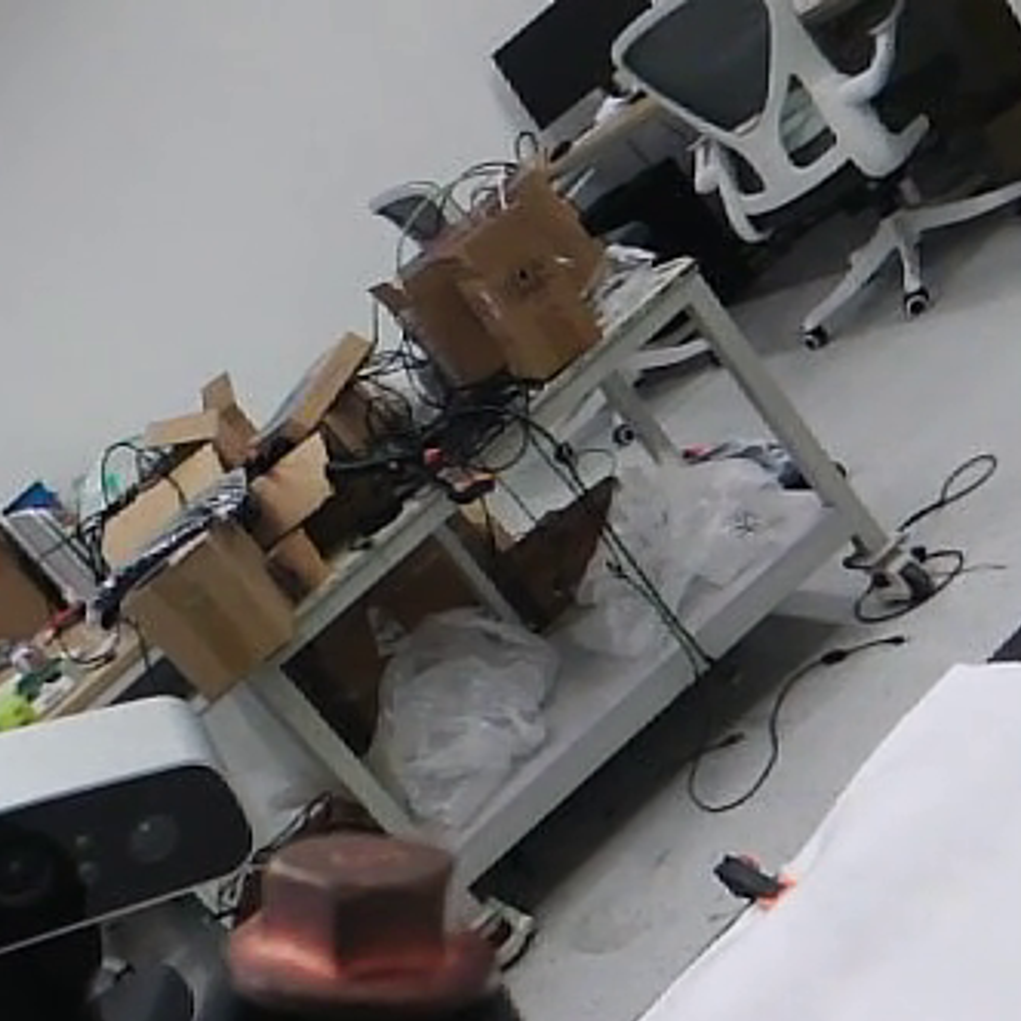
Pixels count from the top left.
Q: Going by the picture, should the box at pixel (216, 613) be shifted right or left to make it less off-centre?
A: right
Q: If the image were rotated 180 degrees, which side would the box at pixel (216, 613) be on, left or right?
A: right
